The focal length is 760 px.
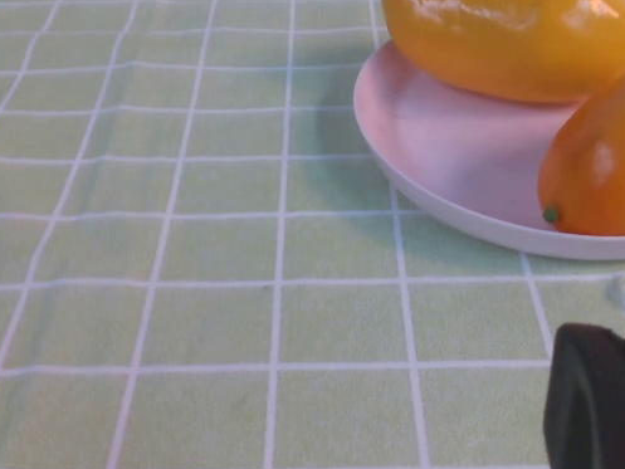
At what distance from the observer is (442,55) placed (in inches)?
14.01

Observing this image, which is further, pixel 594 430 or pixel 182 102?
pixel 182 102

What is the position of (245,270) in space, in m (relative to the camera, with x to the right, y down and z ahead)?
(-0.026, 0.014, 0.298)

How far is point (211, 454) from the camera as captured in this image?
23.9 cm

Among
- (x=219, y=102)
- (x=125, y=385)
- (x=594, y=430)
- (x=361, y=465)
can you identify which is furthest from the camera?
(x=219, y=102)

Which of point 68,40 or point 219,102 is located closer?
point 219,102

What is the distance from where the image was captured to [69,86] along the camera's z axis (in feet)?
1.333

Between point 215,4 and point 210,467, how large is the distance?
12.59 inches

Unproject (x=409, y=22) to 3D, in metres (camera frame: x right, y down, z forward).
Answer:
(0.045, -0.100, 0.355)

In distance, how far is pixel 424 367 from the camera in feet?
0.853

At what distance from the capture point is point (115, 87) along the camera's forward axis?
40.4 cm

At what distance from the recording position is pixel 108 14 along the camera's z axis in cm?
46.7

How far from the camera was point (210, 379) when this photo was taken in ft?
0.855

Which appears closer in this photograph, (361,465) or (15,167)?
(361,465)

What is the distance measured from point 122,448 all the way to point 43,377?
43 millimetres

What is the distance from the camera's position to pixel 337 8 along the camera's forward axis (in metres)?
0.463

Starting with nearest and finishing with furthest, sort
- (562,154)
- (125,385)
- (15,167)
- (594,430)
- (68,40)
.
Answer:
1. (594,430)
2. (125,385)
3. (562,154)
4. (15,167)
5. (68,40)

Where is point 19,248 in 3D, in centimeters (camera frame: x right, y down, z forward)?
(-12.0, 0.6, 31.4)

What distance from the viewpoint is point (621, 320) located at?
0.894ft

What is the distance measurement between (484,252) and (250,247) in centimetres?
9.4

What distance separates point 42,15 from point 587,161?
34.8 centimetres

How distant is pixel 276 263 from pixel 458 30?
0.139 m
